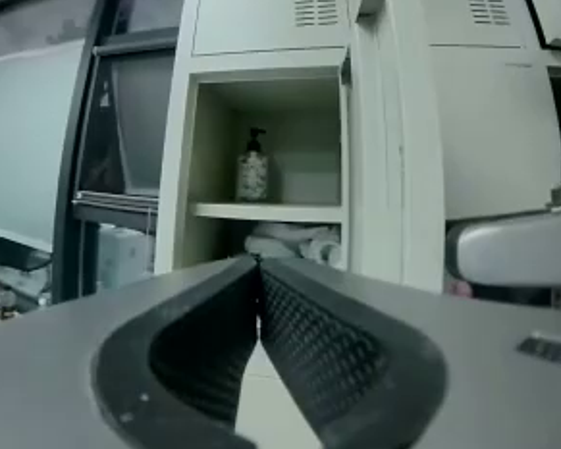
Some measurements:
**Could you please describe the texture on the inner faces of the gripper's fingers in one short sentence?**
The inner faces have a raised, grid-like textured pattern.

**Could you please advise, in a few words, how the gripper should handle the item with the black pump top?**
Grip the body gently, keeping it upright.

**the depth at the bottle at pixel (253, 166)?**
Roughly 25.3 inches from the viewpoint.

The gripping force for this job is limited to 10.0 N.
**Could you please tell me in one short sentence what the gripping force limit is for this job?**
The gripping force limit is 10.0 N.

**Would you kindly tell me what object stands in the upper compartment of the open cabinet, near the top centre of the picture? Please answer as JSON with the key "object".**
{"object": "pump bottle"}

